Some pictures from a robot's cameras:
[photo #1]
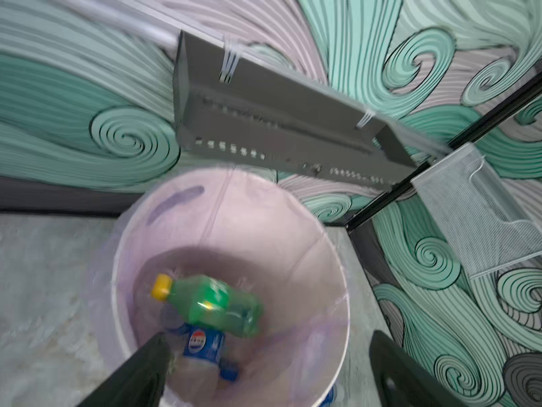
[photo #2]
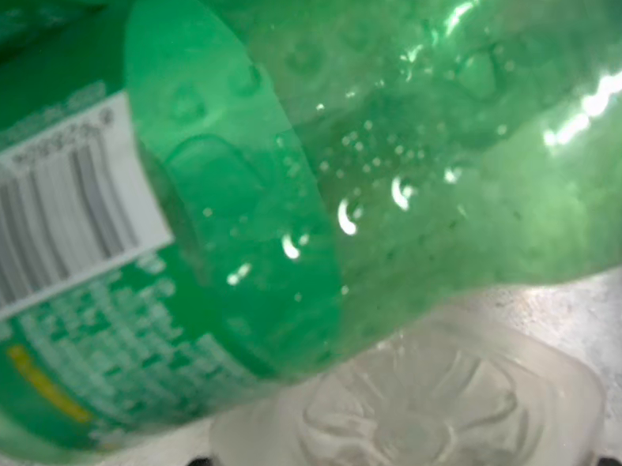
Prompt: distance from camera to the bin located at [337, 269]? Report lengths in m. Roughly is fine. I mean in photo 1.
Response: about 0.31 m

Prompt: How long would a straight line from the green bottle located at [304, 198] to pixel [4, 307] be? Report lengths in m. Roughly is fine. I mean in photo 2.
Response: about 0.04 m

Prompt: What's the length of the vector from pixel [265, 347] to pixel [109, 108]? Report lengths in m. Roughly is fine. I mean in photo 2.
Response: about 0.03 m

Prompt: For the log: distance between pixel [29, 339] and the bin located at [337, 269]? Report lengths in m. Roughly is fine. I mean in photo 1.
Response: about 0.47 m

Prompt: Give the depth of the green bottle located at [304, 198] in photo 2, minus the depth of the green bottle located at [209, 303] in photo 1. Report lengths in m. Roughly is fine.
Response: -0.28 m

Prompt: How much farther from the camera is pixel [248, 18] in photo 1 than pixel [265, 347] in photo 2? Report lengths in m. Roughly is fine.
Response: 0.23 m

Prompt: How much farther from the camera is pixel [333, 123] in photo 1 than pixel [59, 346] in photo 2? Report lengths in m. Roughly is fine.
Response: 0.36 m

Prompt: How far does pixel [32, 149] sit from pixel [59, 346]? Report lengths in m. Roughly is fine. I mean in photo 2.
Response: about 0.02 m

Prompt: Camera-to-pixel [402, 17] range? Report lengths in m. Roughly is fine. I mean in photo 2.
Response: about 0.06 m

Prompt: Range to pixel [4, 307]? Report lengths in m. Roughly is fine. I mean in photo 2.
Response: about 0.07 m

